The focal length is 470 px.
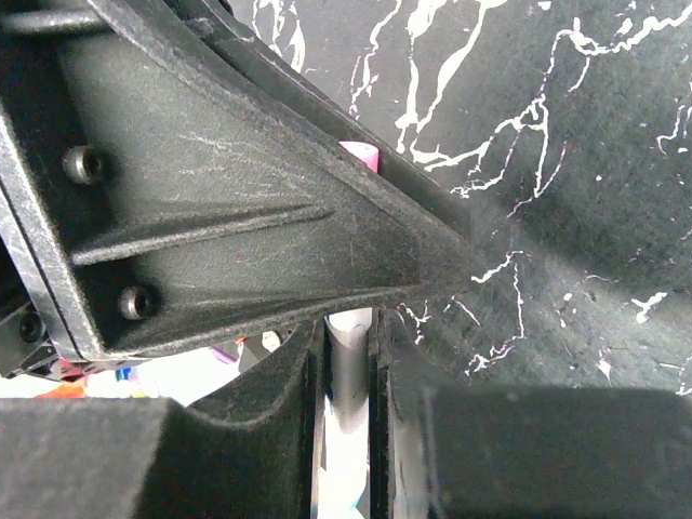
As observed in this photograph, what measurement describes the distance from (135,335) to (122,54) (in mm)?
54

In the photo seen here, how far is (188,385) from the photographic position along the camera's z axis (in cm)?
51.2

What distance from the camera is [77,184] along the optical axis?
0.290ft

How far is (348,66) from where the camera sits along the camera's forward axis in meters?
0.252

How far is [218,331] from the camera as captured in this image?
0.331 ft

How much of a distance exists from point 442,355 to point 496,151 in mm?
113

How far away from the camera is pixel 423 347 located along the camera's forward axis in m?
0.264

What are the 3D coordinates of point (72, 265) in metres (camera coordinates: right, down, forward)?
(-0.049, 0.001, 0.087)

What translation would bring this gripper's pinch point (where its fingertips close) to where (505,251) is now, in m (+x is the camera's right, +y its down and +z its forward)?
(0.073, -0.022, 0.065)

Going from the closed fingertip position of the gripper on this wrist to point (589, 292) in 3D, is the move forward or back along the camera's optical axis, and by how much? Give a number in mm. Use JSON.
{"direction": "forward", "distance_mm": 43}

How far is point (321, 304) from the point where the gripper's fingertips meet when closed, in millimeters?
47

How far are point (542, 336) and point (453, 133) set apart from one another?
0.104 metres

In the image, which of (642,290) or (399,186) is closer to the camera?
(399,186)

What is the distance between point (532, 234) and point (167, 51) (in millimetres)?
170

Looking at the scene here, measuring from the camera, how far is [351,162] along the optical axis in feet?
0.304

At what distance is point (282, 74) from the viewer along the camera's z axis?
0.108 m

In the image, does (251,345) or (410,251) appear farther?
(251,345)

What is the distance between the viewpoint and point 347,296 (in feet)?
0.345

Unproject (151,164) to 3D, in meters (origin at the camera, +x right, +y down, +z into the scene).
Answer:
(-0.037, -0.018, 0.093)

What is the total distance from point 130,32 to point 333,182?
0.042m

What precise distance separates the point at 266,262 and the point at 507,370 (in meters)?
0.170

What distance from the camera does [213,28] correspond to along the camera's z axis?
101 mm

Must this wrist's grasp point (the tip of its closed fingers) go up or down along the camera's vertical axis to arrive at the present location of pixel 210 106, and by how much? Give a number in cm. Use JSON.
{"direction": "up", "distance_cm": 4.7}

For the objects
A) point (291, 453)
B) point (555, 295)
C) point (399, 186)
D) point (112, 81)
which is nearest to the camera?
point (291, 453)

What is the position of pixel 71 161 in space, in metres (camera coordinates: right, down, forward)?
(-0.048, -0.017, 0.086)

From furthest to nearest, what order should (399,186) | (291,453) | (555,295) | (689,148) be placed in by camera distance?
(555,295) > (689,148) > (399,186) > (291,453)

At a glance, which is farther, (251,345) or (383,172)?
(251,345)
